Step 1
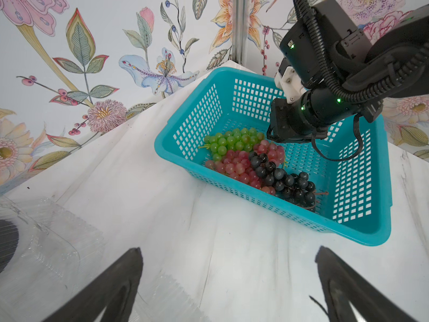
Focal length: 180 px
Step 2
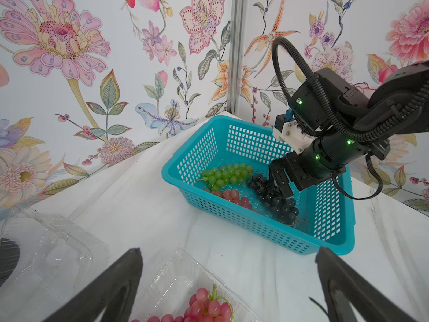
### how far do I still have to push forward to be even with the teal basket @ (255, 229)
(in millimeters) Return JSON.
{"answer_mm": 194}

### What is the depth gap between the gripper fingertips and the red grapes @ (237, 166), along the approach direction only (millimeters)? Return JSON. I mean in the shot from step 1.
{"answer_mm": 228}

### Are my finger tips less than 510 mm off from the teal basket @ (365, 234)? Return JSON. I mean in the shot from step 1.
{"answer": true}

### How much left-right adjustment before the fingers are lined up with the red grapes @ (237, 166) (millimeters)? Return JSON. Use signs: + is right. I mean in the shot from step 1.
{"right_mm": 13}

